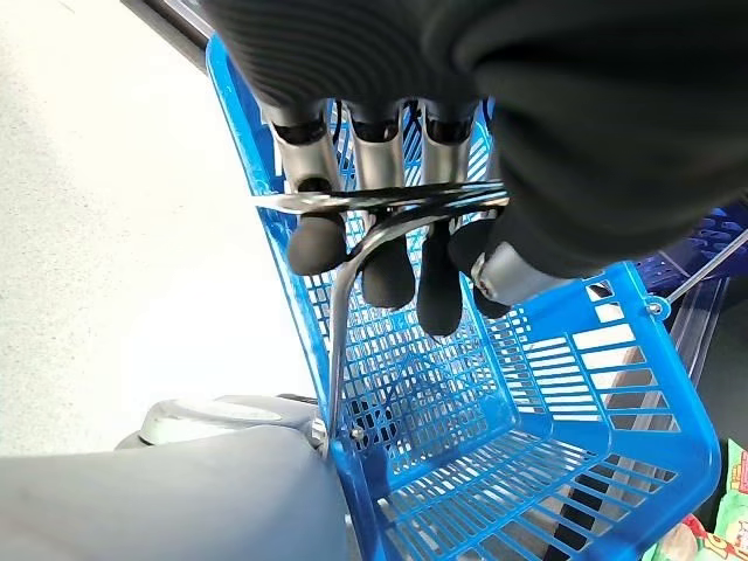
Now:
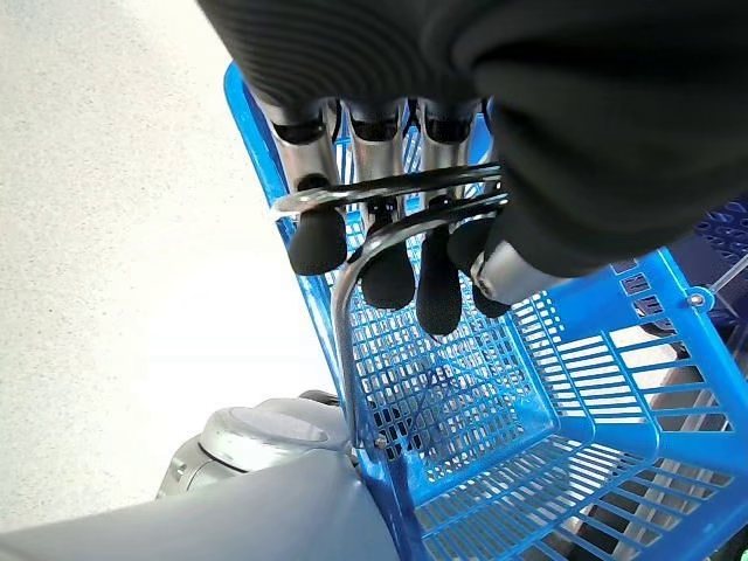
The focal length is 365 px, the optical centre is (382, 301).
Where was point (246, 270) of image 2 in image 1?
[207, 278]
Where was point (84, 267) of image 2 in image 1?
[31, 286]
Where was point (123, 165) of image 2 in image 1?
[68, 178]
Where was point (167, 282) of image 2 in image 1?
[123, 296]
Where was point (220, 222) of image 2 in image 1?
[176, 231]
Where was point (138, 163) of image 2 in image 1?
[85, 174]
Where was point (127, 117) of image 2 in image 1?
[71, 128]
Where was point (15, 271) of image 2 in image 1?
out of view
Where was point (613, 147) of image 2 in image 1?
on the gripper
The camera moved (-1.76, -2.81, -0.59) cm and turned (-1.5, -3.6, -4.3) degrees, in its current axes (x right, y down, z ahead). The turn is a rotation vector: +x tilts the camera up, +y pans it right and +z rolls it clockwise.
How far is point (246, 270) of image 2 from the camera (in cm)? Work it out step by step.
Match in image 1: (207, 278)
Lens distortion: small
Corrected for the turn = (207, 278) rotated by (1.5, 3.6, 4.3) degrees = (237, 257)
Shift in y = 257 - 270 = -13 px
Pixels from centre = 257 - 301 = -44 px
Depth = (focal length × move down - pixels from centre × move ahead) / shift = (365 × (-2.81) - (-44) × (-0.59)) / (-13) = (-1025.65 - 25.96) / (-13) = -1051.61 / (-13) = 80.9 cm
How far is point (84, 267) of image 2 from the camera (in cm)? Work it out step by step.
Match in image 1: (31, 286)
Lens distortion: small
Corrected for the turn = (31, 286) rotated by (1.5, 3.6, 4.3) degrees = (74, 253)
Shift in y = 253 - 267 = -14 px
Pixels from centre = 253 - 301 = -48 px
Depth = (focal length × move down - pixels from centre × move ahead) / shift = (365 × (-2.81) - (-48) × (-0.59)) / (-14) = (-1025.65 - 28.32) / (-14) = -1053.97 / (-14) = 75.3 cm
